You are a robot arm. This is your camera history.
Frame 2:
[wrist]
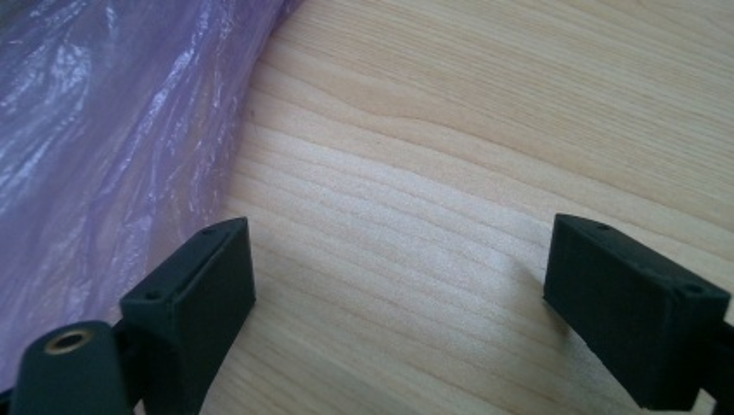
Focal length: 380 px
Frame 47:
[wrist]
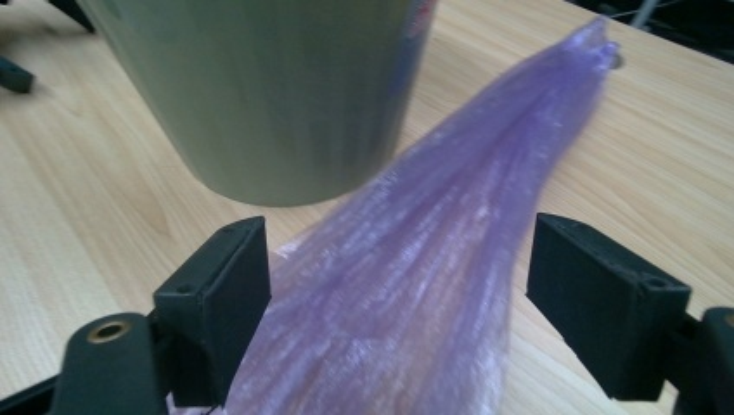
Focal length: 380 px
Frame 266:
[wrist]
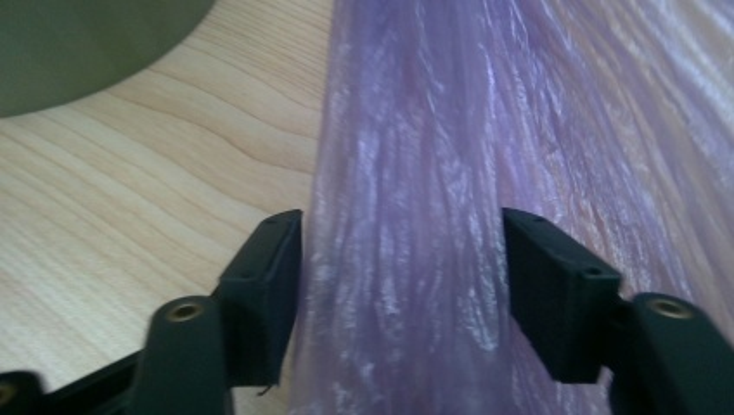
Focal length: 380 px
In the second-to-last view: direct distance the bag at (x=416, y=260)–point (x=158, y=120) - 6.5 inches
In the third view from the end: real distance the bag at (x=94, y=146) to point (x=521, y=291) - 5.1 inches
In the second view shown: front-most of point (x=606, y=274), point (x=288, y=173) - point (x=606, y=274)
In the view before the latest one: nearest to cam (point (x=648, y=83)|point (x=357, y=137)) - point (x=357, y=137)
